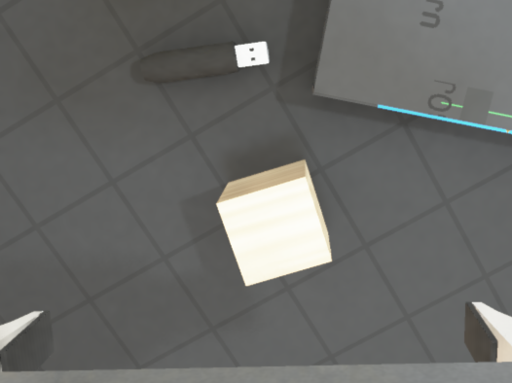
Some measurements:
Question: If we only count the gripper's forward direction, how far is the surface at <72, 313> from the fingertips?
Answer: roughly 10.7 cm

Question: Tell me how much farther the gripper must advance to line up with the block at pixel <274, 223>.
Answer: roughly 7.3 cm

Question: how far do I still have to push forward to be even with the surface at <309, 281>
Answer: roughly 10.8 cm

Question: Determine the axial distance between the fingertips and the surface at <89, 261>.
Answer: roughly 10.6 cm

